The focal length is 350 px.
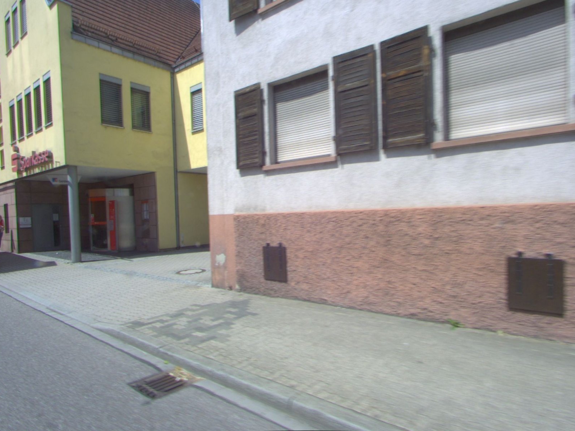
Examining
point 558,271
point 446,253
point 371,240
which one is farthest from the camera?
point 371,240

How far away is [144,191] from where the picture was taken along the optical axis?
48.0ft

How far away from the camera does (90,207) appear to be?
58.1 ft

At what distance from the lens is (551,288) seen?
3.55 m

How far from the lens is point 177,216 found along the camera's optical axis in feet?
48.2

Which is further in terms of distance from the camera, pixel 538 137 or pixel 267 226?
pixel 267 226

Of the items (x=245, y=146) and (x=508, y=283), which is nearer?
(x=508, y=283)

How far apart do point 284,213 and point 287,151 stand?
105cm

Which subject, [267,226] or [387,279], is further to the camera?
[267,226]

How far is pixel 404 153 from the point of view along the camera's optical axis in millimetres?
4617

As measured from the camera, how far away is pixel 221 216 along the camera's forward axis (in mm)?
7043

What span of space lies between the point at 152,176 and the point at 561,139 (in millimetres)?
13449

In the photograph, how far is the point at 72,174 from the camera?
12.0m

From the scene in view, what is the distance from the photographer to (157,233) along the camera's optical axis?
1412 cm

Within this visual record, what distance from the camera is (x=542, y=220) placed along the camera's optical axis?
361 cm

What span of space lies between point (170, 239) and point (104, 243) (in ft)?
14.8

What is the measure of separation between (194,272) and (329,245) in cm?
514

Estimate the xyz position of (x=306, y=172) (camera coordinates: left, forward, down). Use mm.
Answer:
(-303, 5674, -669)

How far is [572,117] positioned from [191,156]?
1267cm

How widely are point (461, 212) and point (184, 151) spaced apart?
485 inches

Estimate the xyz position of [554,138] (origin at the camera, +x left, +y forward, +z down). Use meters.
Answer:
(-2.82, 3.59, -0.78)

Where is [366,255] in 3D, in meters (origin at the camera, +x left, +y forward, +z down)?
(-1.13, 4.93, 0.54)

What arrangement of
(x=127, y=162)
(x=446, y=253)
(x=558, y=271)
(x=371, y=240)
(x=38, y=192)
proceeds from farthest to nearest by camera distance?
(x=38, y=192) > (x=127, y=162) > (x=371, y=240) > (x=446, y=253) > (x=558, y=271)
